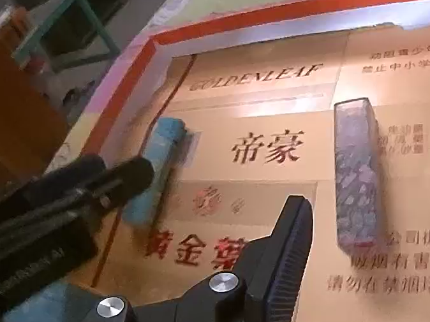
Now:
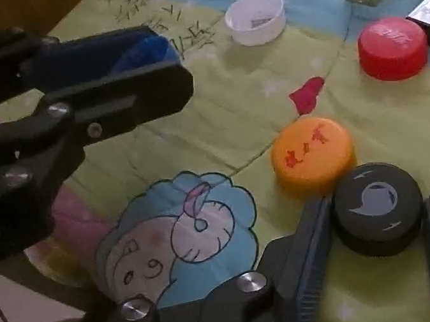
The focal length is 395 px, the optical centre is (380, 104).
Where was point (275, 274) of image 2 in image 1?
on the gripper
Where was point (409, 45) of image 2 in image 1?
out of view
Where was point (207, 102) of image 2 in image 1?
out of view
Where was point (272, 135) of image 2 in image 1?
out of view
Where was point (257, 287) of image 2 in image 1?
on the gripper
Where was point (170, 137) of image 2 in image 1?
out of view
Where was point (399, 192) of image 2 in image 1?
out of view
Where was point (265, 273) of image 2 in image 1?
on the gripper
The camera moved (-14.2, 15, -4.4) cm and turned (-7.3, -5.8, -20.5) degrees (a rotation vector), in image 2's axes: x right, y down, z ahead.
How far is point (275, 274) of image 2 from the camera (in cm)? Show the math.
Same point in image 1: it moves with the camera, so can't triangulate
Depth ≈ 8.4 cm
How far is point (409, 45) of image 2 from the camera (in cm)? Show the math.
Same point in image 1: out of view, so can't triangulate
Depth ≈ 16.2 cm
